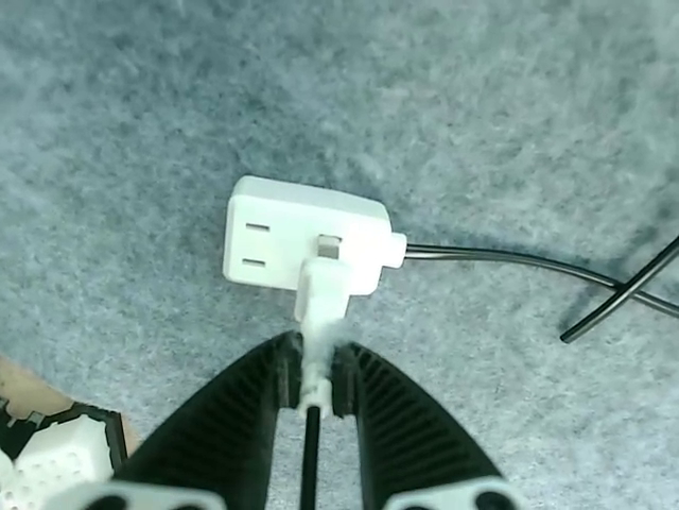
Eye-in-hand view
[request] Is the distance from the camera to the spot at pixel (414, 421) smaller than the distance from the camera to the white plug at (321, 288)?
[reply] yes
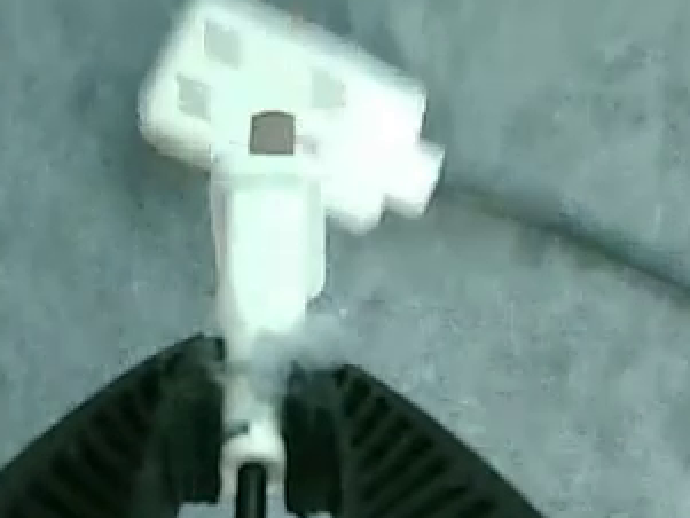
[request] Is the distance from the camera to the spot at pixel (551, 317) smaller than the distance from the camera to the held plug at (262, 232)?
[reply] no
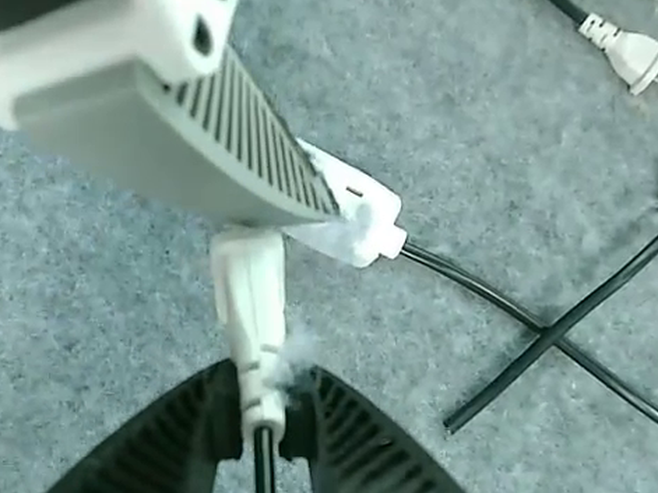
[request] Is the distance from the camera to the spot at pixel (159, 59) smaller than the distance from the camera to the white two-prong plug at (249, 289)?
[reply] yes
